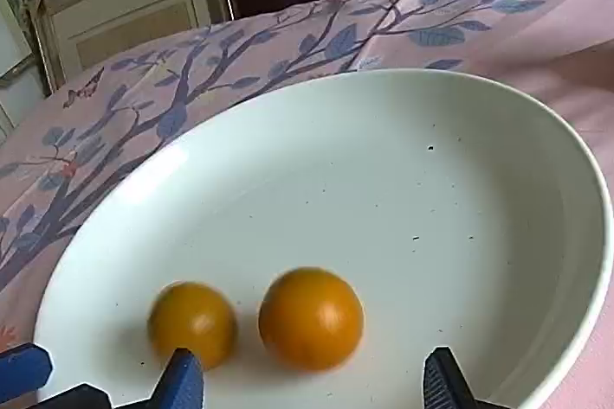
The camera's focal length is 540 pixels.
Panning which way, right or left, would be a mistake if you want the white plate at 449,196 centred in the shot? left
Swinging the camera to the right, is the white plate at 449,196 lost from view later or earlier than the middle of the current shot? later
